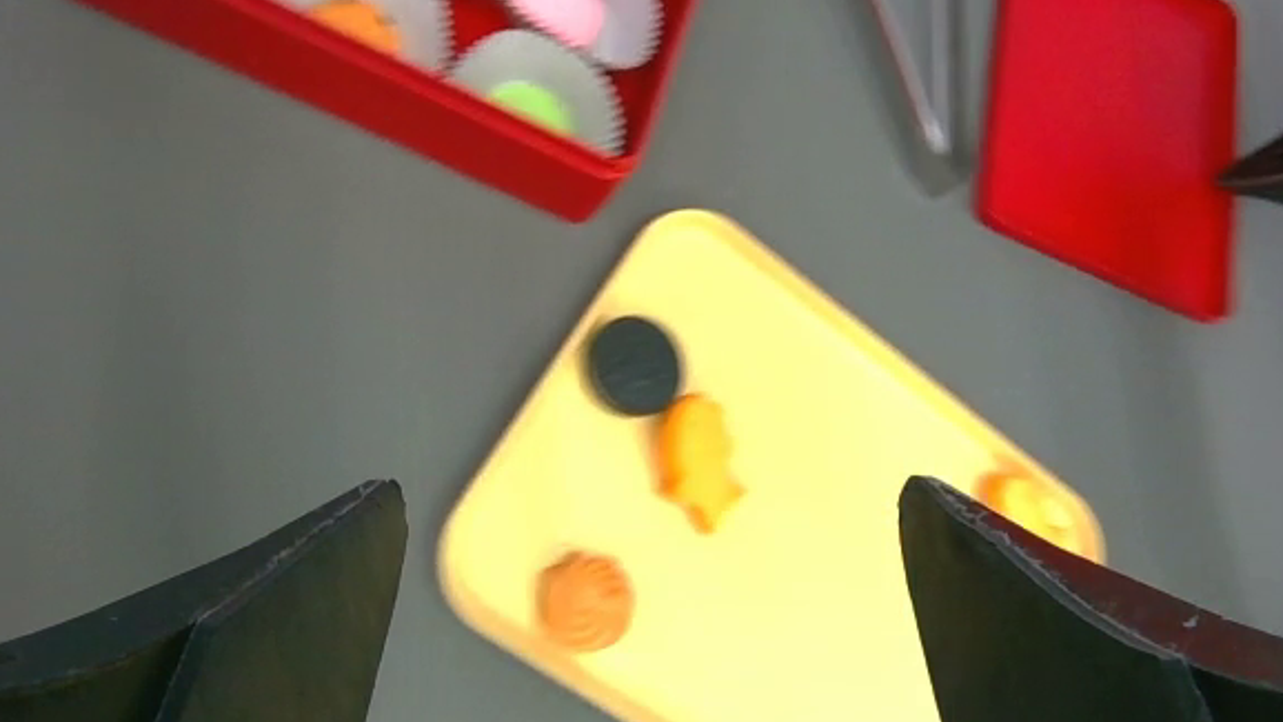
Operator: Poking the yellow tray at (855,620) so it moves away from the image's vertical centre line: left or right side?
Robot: Left
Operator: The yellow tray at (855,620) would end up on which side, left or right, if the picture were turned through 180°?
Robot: Left
